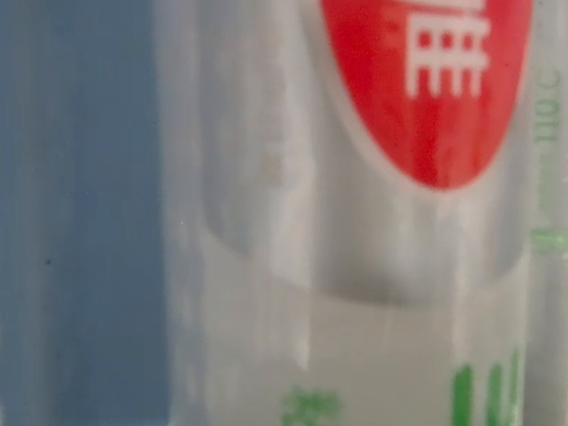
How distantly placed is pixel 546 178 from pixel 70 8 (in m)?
0.096

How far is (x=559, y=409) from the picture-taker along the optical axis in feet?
0.283

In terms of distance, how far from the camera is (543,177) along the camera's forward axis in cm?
8.1

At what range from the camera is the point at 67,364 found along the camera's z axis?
0.372ft

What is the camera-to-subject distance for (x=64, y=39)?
0.100m

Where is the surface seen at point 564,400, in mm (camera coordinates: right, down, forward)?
(52, 32, 86)

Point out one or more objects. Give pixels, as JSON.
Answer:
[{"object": "plastic wrap", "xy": [349, 283]}]

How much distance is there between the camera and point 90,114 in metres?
0.104

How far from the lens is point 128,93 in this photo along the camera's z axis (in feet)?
0.345

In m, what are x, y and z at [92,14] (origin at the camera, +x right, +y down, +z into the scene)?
(-0.038, -0.038, 0.100)

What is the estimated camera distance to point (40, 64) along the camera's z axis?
100mm

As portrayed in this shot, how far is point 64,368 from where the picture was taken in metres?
0.113
